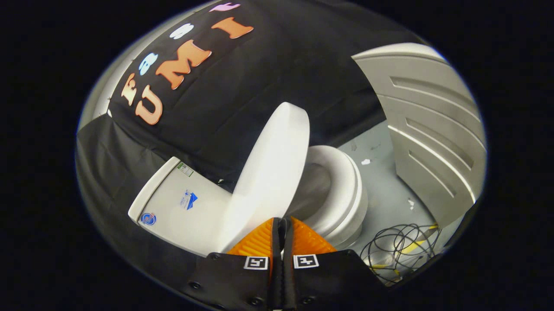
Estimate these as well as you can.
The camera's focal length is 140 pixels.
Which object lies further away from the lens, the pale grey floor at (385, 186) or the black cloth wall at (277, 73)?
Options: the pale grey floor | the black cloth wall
the black cloth wall
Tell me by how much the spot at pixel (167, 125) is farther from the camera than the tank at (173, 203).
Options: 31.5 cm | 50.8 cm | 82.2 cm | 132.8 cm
50.8 cm
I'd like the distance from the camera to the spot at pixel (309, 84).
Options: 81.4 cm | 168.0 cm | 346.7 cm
81.4 cm
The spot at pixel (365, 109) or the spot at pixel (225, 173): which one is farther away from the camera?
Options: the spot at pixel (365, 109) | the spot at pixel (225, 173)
the spot at pixel (225, 173)
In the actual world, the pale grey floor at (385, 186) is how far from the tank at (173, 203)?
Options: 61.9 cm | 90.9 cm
90.9 cm
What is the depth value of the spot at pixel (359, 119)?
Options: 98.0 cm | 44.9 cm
98.0 cm
